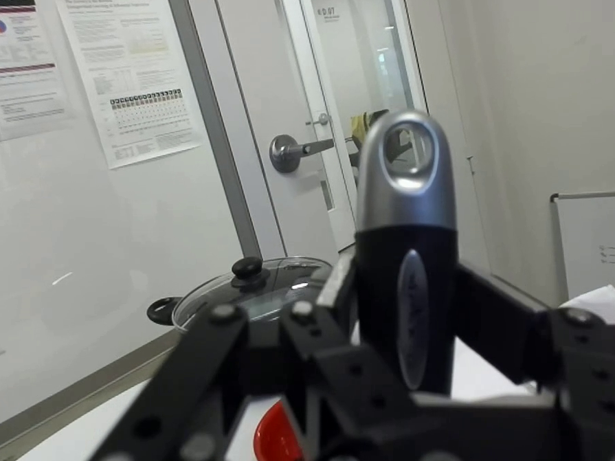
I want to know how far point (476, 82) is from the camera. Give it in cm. 193.1
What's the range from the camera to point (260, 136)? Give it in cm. 131.4
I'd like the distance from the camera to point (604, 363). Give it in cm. 9.7
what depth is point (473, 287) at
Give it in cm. 15.0
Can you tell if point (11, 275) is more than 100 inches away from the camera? nope
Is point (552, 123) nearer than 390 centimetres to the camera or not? yep
